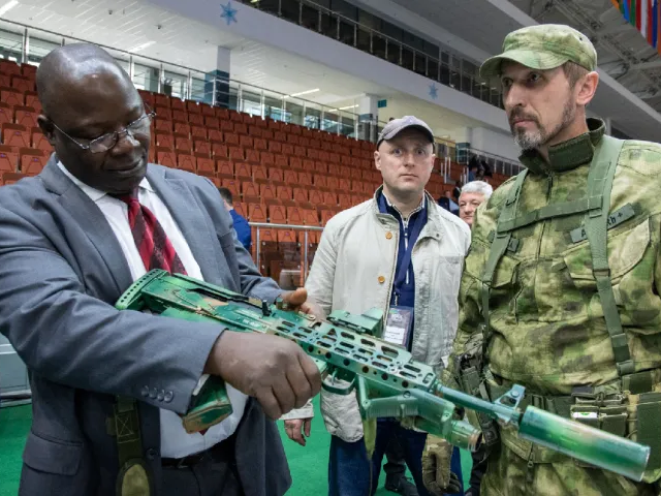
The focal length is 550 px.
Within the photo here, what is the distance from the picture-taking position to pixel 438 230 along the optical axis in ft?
7.37

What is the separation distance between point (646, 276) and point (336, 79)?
1352cm

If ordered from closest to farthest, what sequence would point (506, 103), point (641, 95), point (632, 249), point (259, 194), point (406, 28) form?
point (632, 249)
point (506, 103)
point (259, 194)
point (406, 28)
point (641, 95)

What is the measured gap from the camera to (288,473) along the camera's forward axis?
4.36 ft

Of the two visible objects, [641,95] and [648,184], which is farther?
[641,95]

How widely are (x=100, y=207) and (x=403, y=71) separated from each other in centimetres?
1454

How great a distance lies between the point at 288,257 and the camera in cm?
598

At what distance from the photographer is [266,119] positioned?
11.8m

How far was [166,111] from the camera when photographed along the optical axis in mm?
9966

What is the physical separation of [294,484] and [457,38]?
15852 millimetres

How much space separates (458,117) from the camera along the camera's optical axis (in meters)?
16.8

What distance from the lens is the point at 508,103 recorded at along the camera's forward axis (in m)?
1.52

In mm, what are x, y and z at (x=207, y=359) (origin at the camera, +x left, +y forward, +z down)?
(191, 856, 172)

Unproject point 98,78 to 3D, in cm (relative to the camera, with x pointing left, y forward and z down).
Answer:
(44, 105, -32)

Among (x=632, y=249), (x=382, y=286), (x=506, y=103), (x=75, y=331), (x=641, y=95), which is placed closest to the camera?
(x=75, y=331)

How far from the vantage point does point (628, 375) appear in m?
1.26

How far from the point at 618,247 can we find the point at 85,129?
1209 mm

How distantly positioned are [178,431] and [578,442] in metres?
0.74

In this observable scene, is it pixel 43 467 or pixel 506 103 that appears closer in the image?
pixel 43 467

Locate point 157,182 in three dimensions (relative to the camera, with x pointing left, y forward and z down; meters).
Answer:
(0.40, 1.28, -0.15)

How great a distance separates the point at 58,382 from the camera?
1016 mm

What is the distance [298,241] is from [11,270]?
5.05 metres

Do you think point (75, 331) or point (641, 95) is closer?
point (75, 331)
